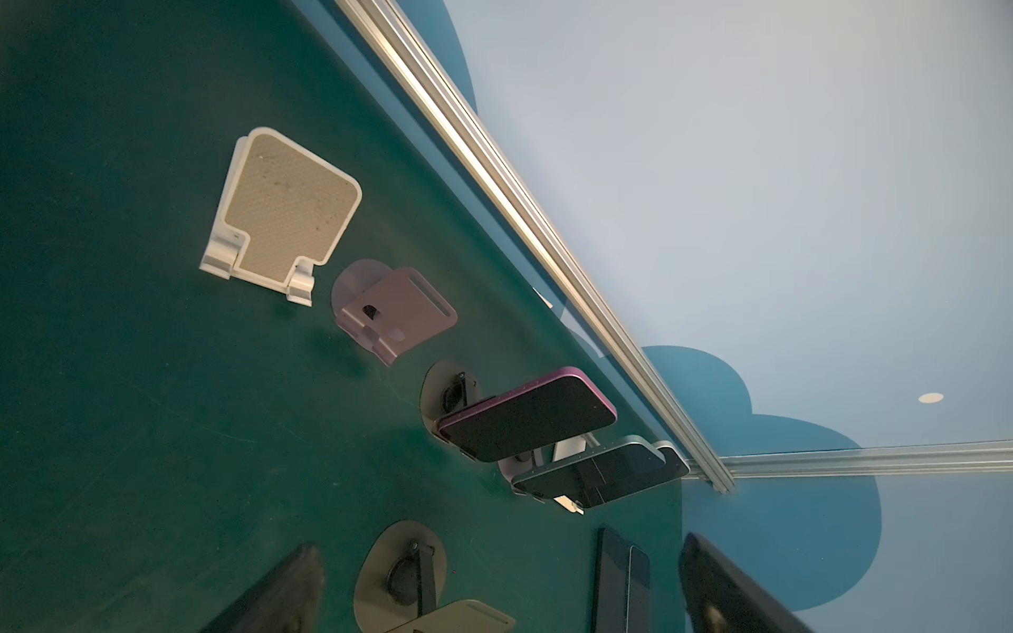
(1) What's the physical length of the white stand at (284, 208)?
Solution: 97 mm
(2) Find the distance between the pink stand at (392, 309) and the camera.
Solution: 275 mm
(3) what's the real distance the pink stand at (392, 309) to the white stand at (284, 208)
Solution: 91 mm
